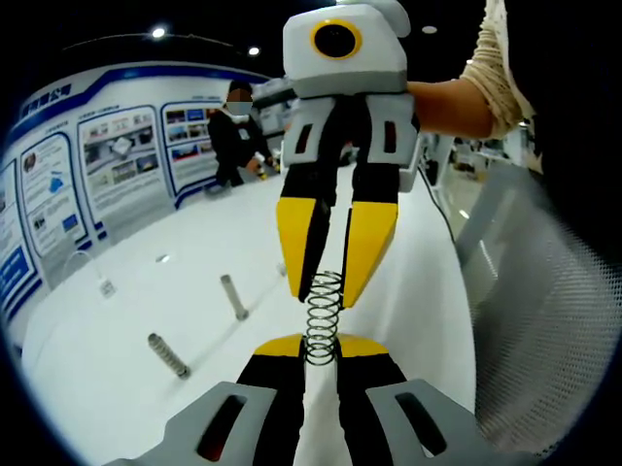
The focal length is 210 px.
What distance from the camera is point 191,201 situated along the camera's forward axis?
2.096 m

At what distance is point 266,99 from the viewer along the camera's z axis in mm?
2442

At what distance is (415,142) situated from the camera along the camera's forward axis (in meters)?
0.090

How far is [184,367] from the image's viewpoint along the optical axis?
0.142m

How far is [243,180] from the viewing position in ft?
4.731

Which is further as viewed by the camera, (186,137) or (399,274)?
(186,137)

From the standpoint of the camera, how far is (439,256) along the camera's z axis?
273 mm

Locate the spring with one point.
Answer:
(323, 315)

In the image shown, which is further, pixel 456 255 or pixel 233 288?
pixel 456 255

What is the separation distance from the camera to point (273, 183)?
1.165m

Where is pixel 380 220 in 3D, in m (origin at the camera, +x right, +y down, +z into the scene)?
(0.027, -0.007, 0.081)

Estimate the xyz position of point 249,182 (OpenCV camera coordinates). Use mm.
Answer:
(-485, -418, 1440)

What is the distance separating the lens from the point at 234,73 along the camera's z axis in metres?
2.189

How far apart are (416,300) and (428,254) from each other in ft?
0.351

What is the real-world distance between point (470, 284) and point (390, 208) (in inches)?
9.97

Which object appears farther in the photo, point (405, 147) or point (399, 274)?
point (399, 274)

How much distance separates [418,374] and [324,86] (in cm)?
22.6

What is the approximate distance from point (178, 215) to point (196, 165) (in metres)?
1.622
